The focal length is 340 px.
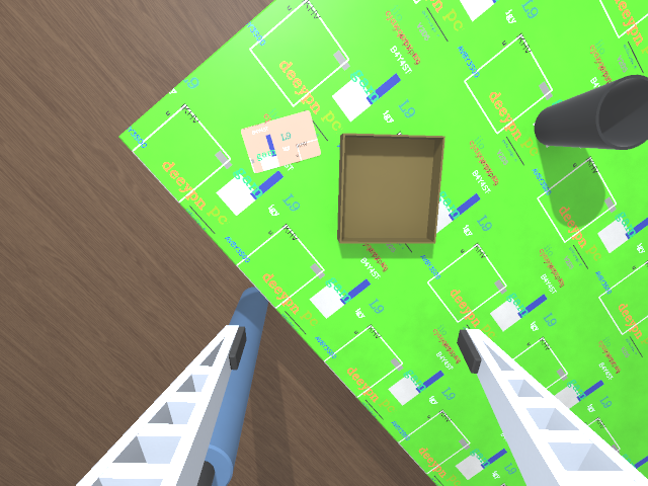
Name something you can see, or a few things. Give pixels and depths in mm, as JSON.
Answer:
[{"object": "tray", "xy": [389, 188], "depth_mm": 435}, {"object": "card", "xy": [280, 142], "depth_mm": 415}, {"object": "cup", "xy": [614, 117], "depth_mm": 382}]

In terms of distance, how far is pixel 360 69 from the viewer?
1.329ft

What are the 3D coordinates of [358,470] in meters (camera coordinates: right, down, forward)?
(0.131, 0.855, 1.288)

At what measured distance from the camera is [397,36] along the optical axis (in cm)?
40.1

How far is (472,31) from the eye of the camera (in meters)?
0.406

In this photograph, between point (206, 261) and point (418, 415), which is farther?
point (206, 261)

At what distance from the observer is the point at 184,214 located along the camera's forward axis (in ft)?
3.405

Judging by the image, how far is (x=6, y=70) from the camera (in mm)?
921

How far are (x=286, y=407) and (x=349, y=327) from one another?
882 mm

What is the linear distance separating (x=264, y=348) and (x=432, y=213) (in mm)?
887

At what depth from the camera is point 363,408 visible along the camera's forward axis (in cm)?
123.2

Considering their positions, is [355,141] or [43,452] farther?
[43,452]

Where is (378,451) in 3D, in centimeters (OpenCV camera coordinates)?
(20.2, 77.5, 127.6)

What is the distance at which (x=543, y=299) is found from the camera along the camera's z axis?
489 millimetres

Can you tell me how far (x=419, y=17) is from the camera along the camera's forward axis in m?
0.398

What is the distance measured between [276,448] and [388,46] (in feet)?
4.287

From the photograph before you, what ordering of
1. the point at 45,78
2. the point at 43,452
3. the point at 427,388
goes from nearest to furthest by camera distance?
the point at 427,388 → the point at 45,78 → the point at 43,452

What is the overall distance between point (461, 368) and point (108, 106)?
1.083 meters
